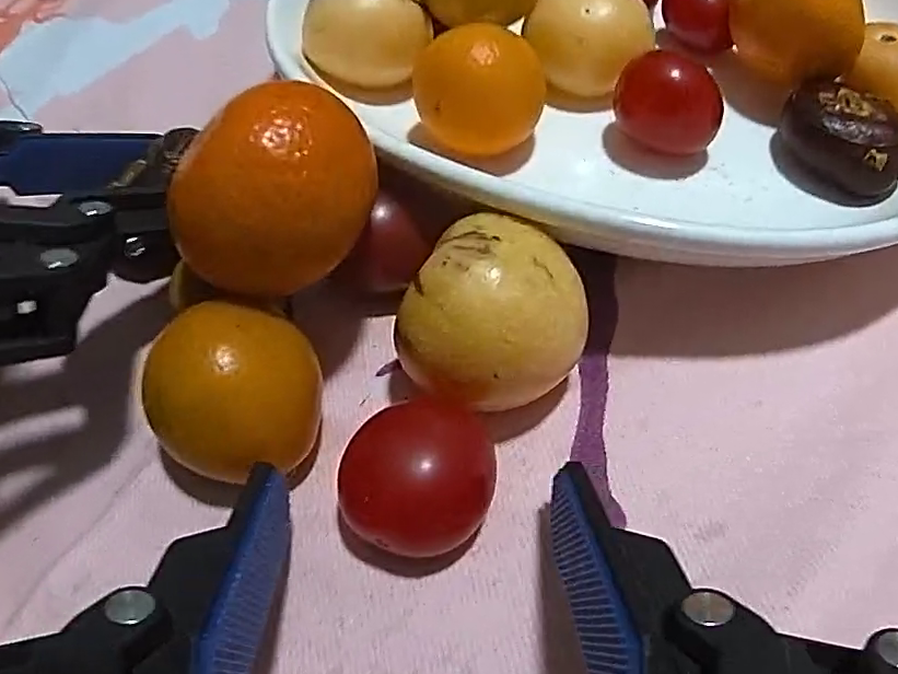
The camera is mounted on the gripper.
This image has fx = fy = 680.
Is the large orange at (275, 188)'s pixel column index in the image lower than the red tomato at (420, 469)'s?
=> yes
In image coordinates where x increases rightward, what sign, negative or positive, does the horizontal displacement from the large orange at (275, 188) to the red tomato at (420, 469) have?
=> positive
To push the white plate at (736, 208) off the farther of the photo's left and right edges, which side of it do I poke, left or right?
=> right
